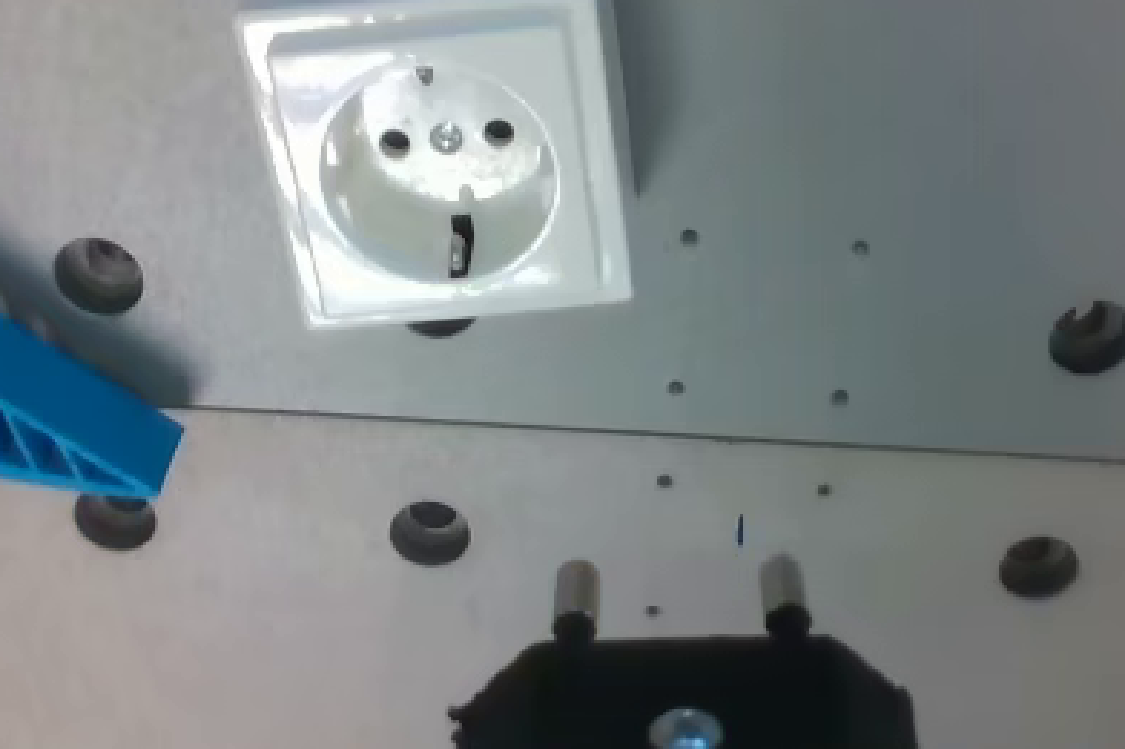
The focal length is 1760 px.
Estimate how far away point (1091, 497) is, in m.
0.40
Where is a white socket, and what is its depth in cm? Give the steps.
Location: (431, 70)
Endpoints: (264, 137), (621, 100)
Span in the image = sqrt((621 - 264)^2 + (137 - 100)^2) = 359 px
True span: about 6.1 cm
Depth = focal length * true span / span in the image = 1760 * 6.1 / 359 = 29.9 cm
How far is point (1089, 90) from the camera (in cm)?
34.9
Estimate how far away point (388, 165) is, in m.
0.32
